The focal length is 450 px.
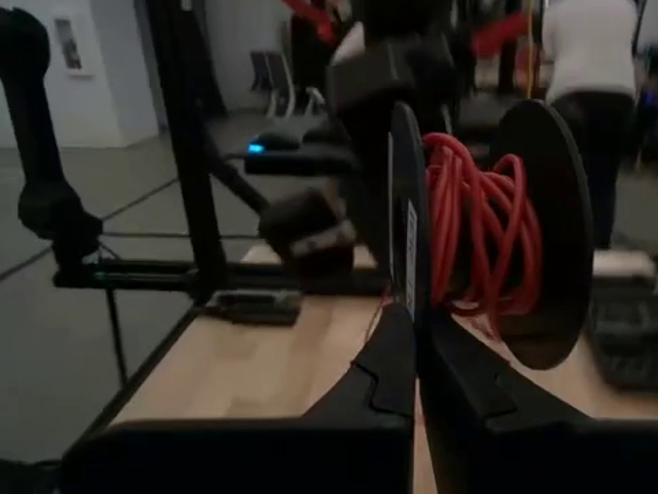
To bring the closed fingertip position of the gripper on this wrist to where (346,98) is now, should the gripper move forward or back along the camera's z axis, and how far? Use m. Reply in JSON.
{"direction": "forward", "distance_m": 0.124}

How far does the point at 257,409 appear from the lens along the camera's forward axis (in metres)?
0.498

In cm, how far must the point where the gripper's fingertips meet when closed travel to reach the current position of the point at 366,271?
63.1

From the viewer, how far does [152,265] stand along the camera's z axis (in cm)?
79.9

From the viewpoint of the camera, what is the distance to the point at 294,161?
105.6cm

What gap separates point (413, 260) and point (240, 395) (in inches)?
18.25

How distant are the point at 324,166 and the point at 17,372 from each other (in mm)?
1553

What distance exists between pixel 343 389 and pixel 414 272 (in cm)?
4.2

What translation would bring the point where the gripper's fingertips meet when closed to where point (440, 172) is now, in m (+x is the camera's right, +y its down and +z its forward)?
(0.009, -0.039, 0.011)

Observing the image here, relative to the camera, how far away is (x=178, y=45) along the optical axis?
59.0cm

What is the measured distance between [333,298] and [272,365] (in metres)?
0.171

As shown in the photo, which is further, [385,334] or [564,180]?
[564,180]

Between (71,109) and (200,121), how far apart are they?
5.010 meters

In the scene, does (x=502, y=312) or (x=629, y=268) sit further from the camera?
(x=629, y=268)

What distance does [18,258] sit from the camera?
2666mm

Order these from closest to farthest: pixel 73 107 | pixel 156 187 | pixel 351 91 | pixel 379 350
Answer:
pixel 379 350, pixel 351 91, pixel 156 187, pixel 73 107

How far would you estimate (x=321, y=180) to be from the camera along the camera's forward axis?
1.090 m

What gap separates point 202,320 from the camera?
669 mm

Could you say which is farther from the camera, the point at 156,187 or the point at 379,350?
the point at 156,187

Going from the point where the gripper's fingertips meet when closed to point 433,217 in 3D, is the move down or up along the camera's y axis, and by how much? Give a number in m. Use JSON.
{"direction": "up", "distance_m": 0.027}

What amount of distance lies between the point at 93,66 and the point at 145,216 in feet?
7.558

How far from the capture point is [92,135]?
494.8cm

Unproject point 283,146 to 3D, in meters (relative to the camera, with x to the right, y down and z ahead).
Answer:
(-0.108, -0.242, 1.085)

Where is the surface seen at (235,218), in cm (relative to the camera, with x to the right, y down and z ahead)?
(-65.6, -19.9, 322.9)

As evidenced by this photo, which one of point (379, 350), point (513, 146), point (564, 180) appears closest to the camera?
point (379, 350)

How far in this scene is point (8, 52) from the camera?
0.619 metres

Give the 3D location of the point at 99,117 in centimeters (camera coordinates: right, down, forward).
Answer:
(-238.9, -135.7, 487.8)
